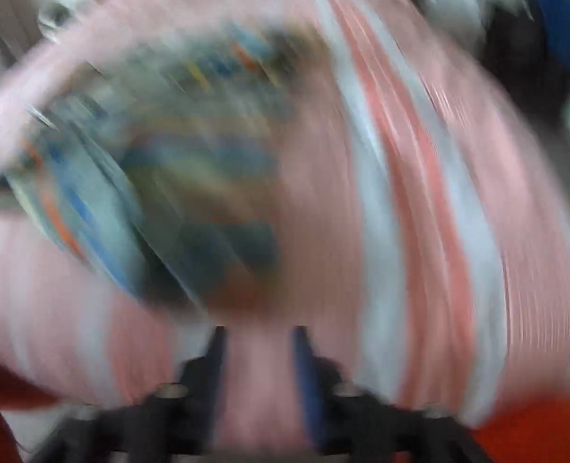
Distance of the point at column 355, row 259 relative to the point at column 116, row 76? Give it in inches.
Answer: roughly 17.7 inches
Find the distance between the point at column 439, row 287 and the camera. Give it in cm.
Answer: roughly 17.0 centimetres
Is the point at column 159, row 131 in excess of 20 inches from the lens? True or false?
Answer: false
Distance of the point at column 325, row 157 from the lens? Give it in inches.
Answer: roughly 9.0 inches
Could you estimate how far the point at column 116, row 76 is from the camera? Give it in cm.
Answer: roughly 36.4 centimetres
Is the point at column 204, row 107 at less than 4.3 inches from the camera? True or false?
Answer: false
